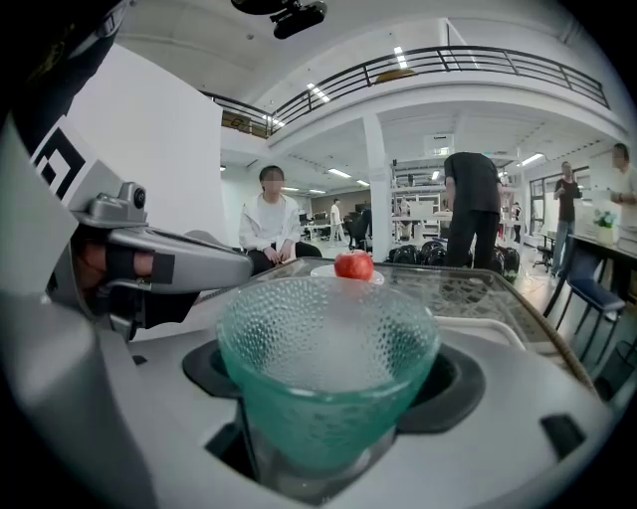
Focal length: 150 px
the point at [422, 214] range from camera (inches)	71
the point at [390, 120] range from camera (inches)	81
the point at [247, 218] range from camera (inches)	44
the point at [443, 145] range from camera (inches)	57
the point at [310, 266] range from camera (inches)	18
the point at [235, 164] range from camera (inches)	146
